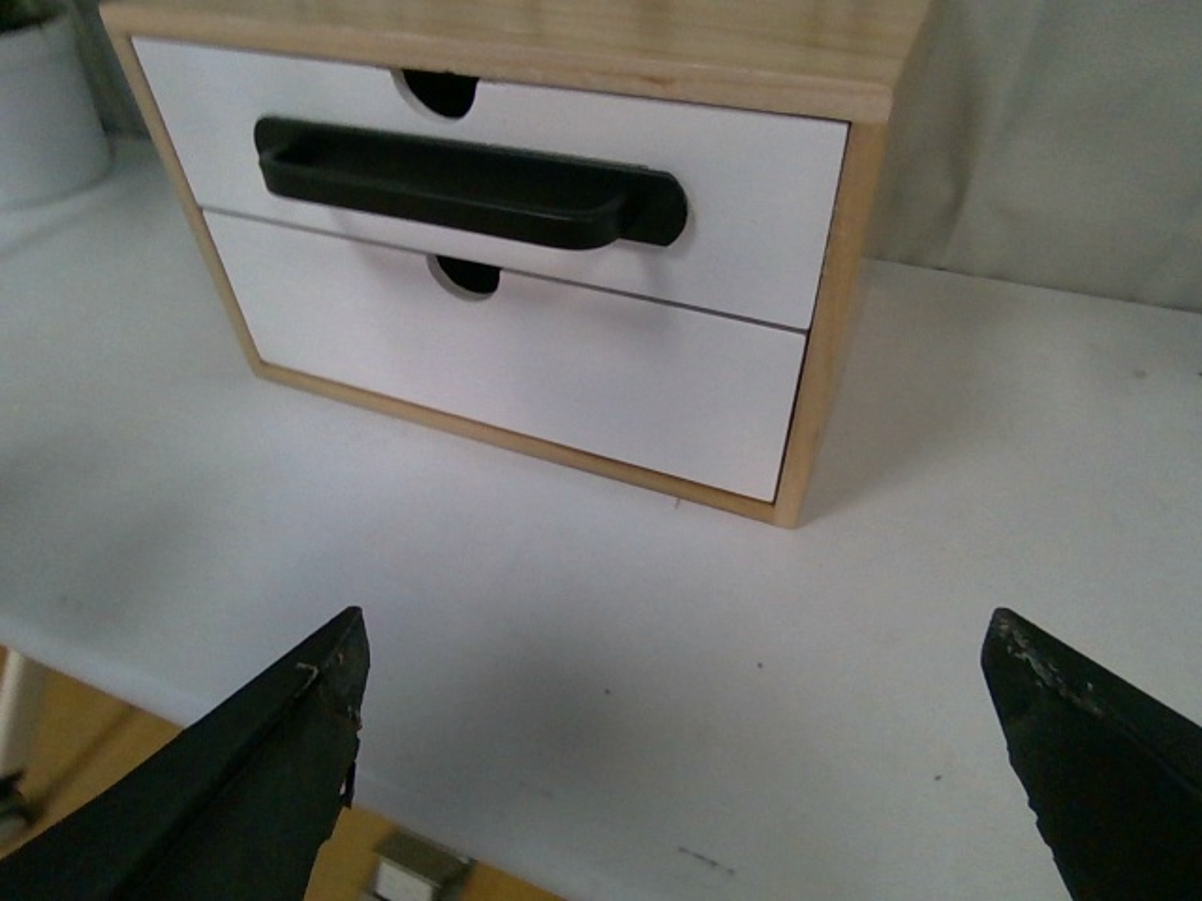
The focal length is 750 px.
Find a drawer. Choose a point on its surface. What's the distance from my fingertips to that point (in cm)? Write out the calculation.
Where the fingertips would meet: pixel (660, 627), depth ≈ 10.0 cm
Drawer: pixel (757, 173), depth ≈ 26.0 cm
Forward = object depth - fingertip depth = 26.0 - 10.0 = 16.0 cm
Right of the fingertips ≈ 4.7 cm
Down from the fingertips ≈ -12.2 cm
Distance = √(forward² + right² + down²) = √(16.0² + 4.7² + (-12.2)²) = 20.7 cm
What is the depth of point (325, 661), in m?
0.087
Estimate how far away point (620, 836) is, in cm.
27.4
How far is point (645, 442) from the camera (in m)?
0.377
